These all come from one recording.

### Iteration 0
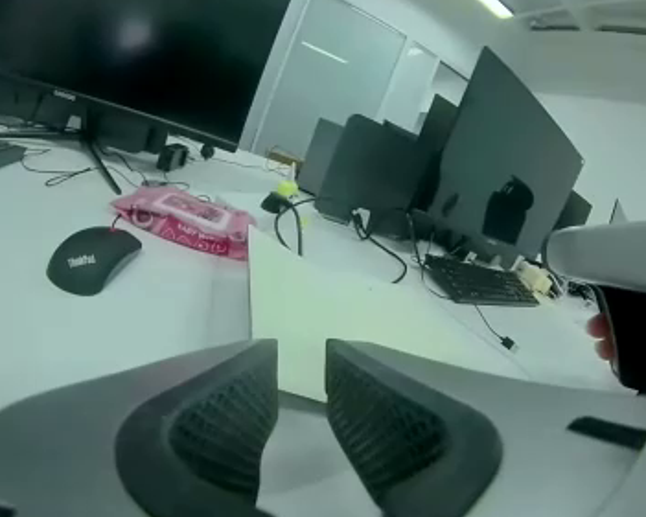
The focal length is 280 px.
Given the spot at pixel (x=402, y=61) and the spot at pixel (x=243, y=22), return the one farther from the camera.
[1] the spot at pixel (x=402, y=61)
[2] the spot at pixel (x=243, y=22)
[1]
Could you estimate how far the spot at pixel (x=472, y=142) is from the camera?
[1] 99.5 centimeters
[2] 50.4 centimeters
[2]
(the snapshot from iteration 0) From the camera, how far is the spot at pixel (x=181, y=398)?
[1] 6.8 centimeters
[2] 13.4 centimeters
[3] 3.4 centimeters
[1]
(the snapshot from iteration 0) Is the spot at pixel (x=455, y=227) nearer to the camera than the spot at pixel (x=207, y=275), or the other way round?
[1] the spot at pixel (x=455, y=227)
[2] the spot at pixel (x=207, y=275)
[2]

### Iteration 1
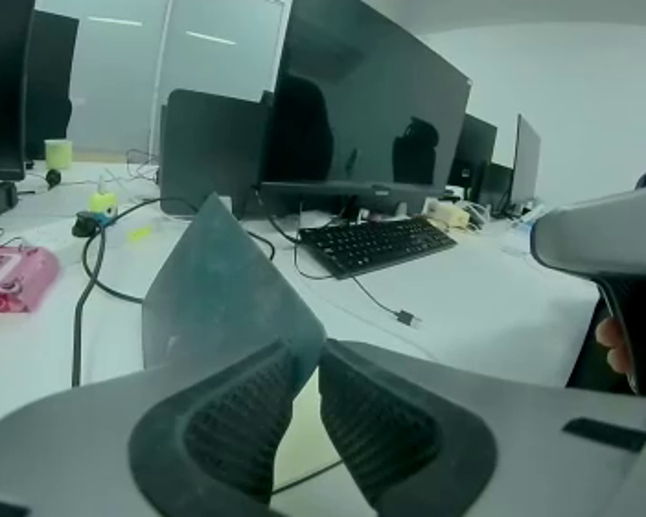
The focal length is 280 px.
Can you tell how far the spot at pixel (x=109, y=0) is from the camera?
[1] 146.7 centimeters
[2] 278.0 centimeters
[1]
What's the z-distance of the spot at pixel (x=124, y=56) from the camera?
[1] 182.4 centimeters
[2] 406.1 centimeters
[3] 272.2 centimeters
[1]
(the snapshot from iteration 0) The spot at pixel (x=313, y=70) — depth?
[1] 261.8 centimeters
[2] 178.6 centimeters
[1]
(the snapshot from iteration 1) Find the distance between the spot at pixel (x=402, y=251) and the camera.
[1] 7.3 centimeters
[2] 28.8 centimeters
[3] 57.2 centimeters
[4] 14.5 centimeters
[3]
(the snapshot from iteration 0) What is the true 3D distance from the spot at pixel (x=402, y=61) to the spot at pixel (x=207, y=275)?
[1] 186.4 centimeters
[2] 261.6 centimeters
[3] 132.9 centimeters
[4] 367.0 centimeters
[4]
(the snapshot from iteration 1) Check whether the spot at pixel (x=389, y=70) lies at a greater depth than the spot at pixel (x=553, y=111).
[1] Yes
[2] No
[2]
